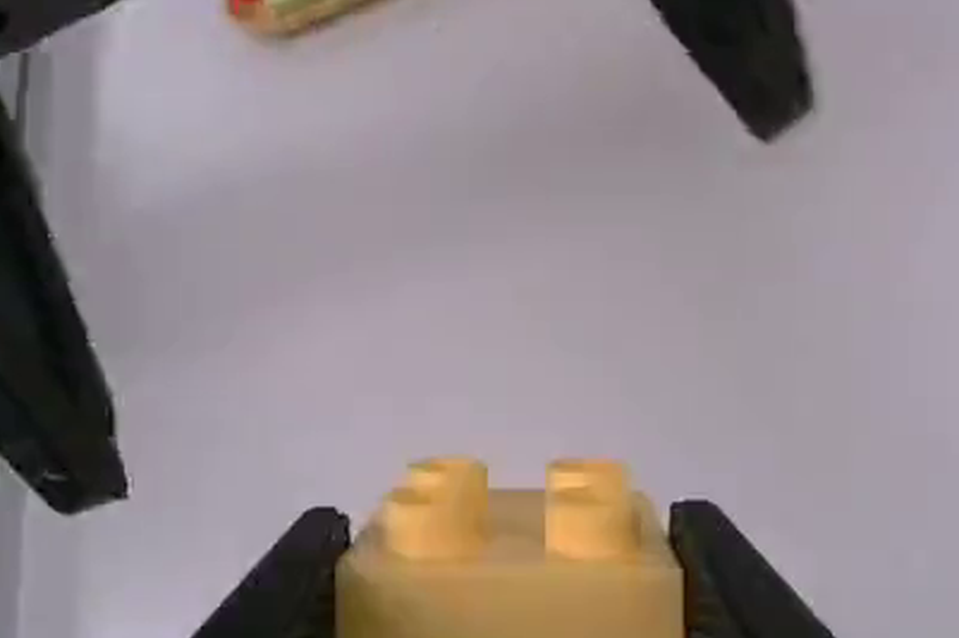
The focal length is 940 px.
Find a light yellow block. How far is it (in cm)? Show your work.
Position in the image: (510, 622)
Edges: (338, 618), (680, 618)
Span in pixels = 680 − 338 = 342 px
True span ≈ 3.0 cm
Distance = focal length × true span ÷ span in pixels = 940 × 3.0 ÷ 342 = 8.2 cm
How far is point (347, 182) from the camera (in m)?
0.435
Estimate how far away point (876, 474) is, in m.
0.304
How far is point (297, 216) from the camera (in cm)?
43.6
